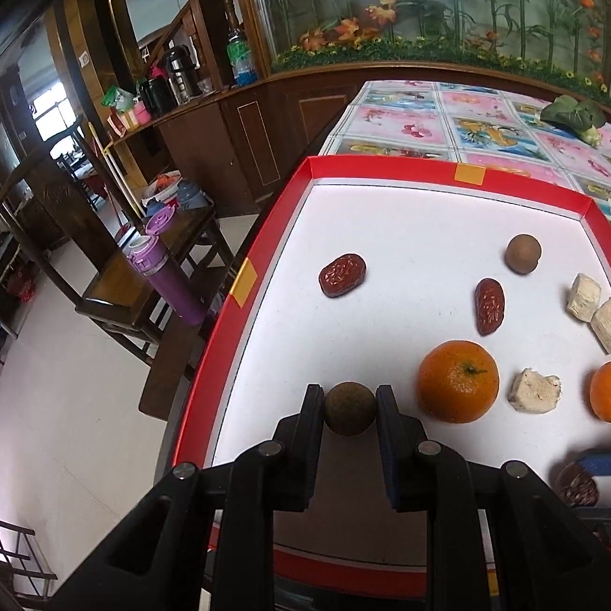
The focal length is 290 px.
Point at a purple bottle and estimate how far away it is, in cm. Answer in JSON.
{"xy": [169, 278], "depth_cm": 42.6}
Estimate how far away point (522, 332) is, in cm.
14.1
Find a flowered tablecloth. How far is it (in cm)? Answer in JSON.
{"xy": [399, 117], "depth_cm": 34.5}
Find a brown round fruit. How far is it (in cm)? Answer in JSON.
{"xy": [349, 408], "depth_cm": 10.9}
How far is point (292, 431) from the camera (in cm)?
9.0
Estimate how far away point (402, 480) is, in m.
0.070
